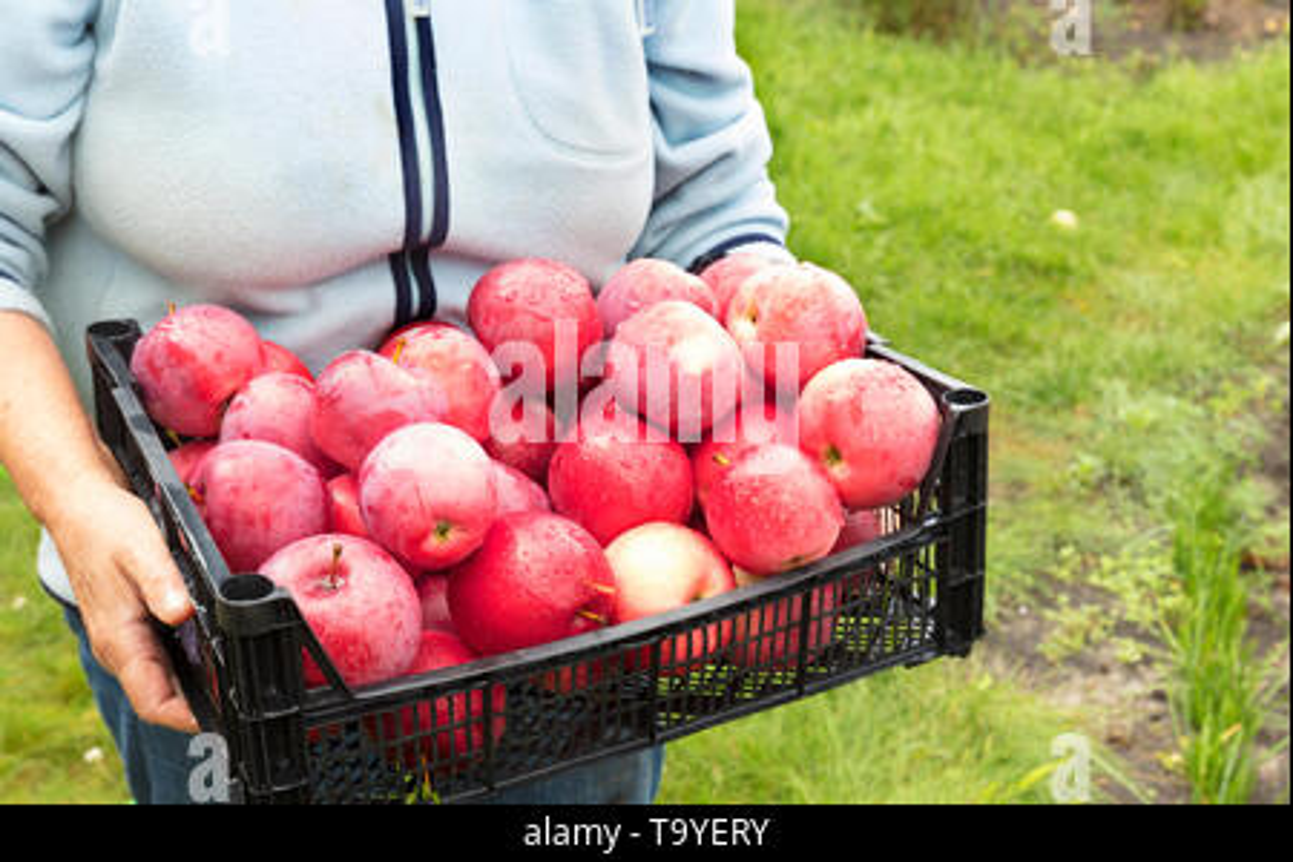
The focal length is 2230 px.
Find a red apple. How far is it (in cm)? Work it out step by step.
Position in the image: (533, 584)
Opposite edges: (452, 613), (604, 558)
Apparent size = √((604 − 452)² + (613 − 558)²) = 162 px
True size ≈ 7.8 cm
Distance from the camera = focal length × true size / apparent size = 2230 × 7.8 / 162 = 107.4 cm
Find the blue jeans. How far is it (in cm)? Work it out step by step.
Position in the image: (173, 757)
Opposite edges: (110, 728), (656, 791)
Apparent size = √((656 − 110)² + (791 − 728)²) = 550 px
True size ≈ 32.9 cm
Distance from the camera = focal length × true size / apparent size = 2230 × 32.9 / 550 = 133.4 cm
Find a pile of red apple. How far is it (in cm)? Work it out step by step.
Position in the image: (547, 458)
Opposite edges: (185, 481), (938, 429)
Apparent size = √((938 − 185)² + (481 − 429)²) = 755 px
True size ≈ 38.4 cm
Distance from the camera = focal length × true size / apparent size = 2230 × 38.4 / 755 = 113.4 cm
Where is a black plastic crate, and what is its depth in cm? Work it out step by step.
Position in the image: (553, 676)
Opposite edges: (182, 668), (975, 607)
Apparent size = √((975 − 182)² + (668 − 607)²) = 795 px
True size ≈ 37.8 cm
Distance from the camera = focal length × true size / apparent size = 2230 × 37.8 / 795 = 106.0 cm
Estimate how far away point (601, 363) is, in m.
1.211
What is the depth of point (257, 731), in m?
0.979
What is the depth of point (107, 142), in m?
1.179
